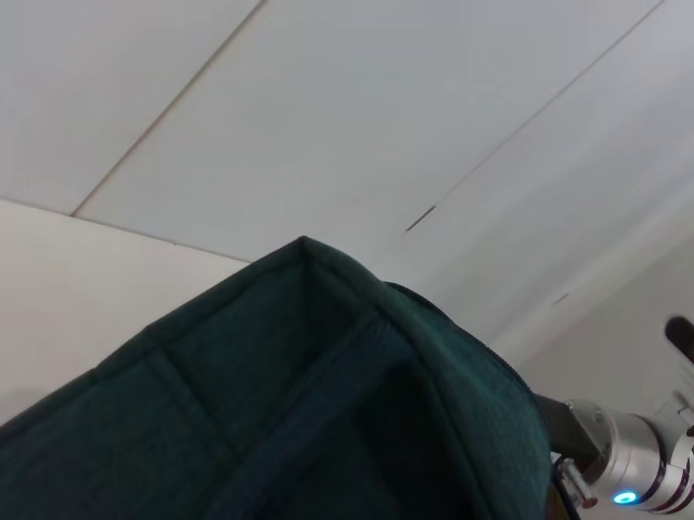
Along the viewing direction, how far away is the spot at pixel x=538, y=179? A rough figure will do. 845 millimetres
Along the viewing direction, how far away is the spot at pixel x=208, y=244? A rough figure will do. 576 millimetres
Along the viewing direction, how far away is the spot at pixel x=489, y=16? A rough figure will do. 534 millimetres
Along the viewing direction, how far away is the spot at pixel x=298, y=61? A rough figure will do. 460 millimetres
Along the viewing direction, how far away is the spot at pixel x=221, y=20? A rough figure will do. 401 millimetres
